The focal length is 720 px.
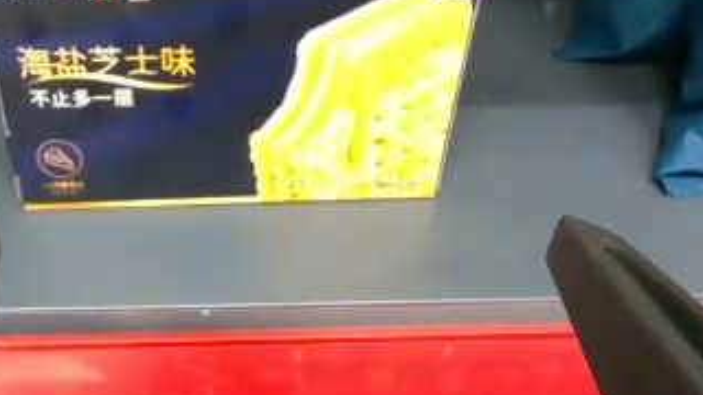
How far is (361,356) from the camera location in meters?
0.226

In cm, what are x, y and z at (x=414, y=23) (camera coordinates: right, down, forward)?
(1.9, -5.5, 24.1)

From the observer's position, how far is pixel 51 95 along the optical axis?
0.758 feet

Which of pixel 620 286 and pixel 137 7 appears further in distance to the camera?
pixel 137 7

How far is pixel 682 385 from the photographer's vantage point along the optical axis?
94mm

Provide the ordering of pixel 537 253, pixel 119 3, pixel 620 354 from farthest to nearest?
1. pixel 537 253
2. pixel 119 3
3. pixel 620 354

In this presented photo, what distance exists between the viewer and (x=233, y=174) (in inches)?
10.28

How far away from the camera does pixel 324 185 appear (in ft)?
0.887

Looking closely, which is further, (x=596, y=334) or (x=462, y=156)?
(x=462, y=156)

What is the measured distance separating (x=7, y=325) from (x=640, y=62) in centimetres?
33.1

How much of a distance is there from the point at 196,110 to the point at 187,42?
0.024 metres

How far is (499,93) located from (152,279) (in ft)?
0.669

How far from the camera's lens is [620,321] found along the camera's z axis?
0.108m

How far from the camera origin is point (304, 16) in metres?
0.233

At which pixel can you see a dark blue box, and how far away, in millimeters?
(242, 51), 236 millimeters

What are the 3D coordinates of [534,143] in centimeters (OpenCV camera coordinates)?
(7.6, -2.2, 32.5)

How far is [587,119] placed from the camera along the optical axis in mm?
345

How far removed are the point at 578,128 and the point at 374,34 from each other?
0.136m
